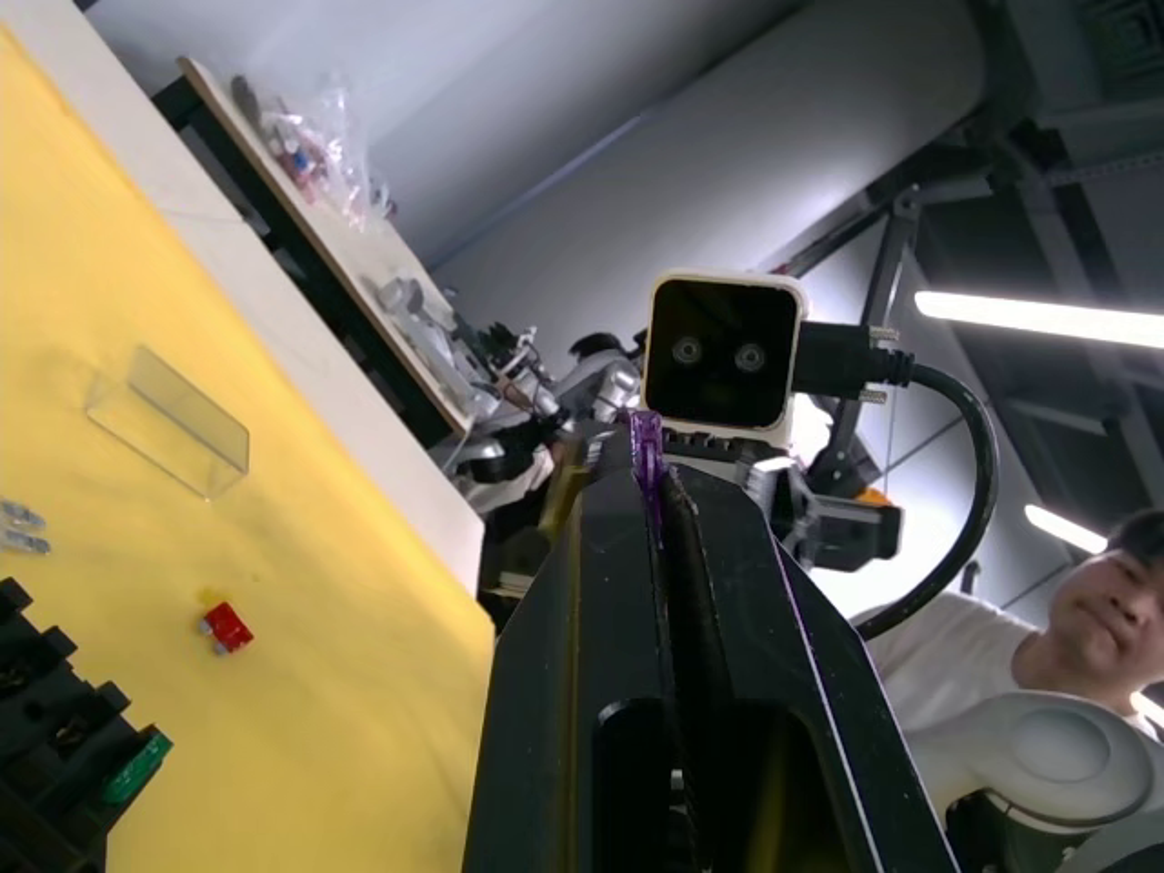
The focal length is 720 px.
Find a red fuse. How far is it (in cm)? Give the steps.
Location: (224, 626)
Endpoints: (212, 610), (237, 648)
Span in pixels = sqrt((237 - 212)^2 + (648 - 610)^2) = 45 px
Actual span: about 1.7 cm
Distance from the camera = focal length * actual span / span in pixels = 720 * 1.7 / 45 = 27.2 cm
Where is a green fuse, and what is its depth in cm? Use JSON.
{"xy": [135, 773], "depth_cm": 16.0}
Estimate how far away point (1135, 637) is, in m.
0.80
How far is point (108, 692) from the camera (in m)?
0.17
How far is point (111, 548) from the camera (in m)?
0.25
